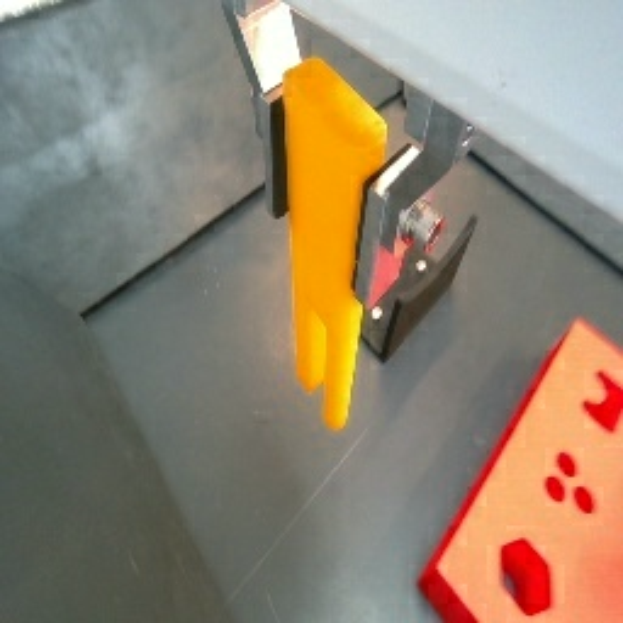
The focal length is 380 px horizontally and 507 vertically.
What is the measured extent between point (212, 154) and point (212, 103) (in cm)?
4.4

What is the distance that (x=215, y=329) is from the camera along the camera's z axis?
386mm

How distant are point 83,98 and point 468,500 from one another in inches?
17.68

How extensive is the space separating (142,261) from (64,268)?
7.2cm

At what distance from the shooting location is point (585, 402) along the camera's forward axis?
1.021 feet

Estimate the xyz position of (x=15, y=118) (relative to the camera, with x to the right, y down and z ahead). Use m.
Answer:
(-0.267, -0.136, 0.349)

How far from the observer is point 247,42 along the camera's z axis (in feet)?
0.374

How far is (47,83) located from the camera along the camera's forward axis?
14.21 inches

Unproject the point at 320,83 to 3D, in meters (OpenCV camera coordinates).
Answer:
(0.005, -0.054, 0.118)

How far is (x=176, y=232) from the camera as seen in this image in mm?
422

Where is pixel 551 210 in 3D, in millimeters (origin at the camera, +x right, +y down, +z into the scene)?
(313, -98, 478)

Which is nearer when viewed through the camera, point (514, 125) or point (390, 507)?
point (514, 125)

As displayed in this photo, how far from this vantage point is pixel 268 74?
0.396 ft

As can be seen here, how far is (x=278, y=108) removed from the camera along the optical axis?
0.126m

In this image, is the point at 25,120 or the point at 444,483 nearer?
the point at 444,483

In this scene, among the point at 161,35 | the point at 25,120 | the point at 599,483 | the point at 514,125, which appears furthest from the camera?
the point at 161,35

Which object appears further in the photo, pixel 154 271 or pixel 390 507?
pixel 154 271

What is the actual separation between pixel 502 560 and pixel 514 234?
0.314m

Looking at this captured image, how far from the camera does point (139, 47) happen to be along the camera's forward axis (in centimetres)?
40.0

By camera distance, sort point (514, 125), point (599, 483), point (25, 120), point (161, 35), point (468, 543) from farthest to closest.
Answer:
1. point (161, 35)
2. point (25, 120)
3. point (599, 483)
4. point (468, 543)
5. point (514, 125)

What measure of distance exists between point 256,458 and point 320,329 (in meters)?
0.170

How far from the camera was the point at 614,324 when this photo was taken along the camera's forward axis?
410mm

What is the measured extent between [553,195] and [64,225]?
56.2cm
